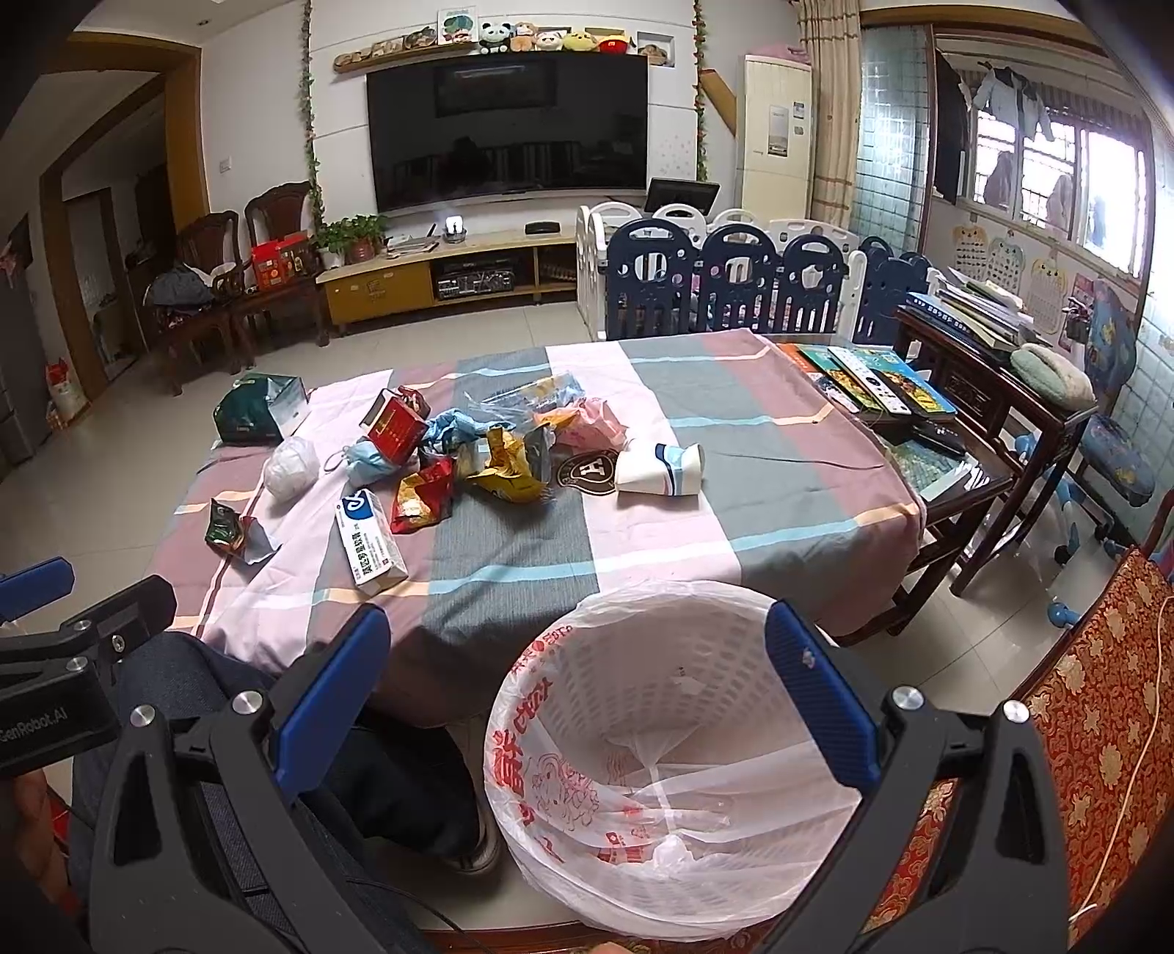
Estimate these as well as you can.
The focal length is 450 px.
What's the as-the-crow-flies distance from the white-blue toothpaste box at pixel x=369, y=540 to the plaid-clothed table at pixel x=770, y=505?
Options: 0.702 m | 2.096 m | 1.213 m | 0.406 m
0.406 m
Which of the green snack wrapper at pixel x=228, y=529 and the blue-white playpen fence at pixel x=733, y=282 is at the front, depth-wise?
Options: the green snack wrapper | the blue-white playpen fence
the green snack wrapper
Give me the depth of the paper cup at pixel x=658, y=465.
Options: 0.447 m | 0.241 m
0.447 m
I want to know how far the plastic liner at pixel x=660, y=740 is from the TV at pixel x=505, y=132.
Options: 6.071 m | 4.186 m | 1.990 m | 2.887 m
2.887 m
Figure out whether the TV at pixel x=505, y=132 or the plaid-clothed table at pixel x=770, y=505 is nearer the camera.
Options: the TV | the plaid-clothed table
the plaid-clothed table
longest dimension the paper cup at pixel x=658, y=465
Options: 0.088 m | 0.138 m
0.088 m
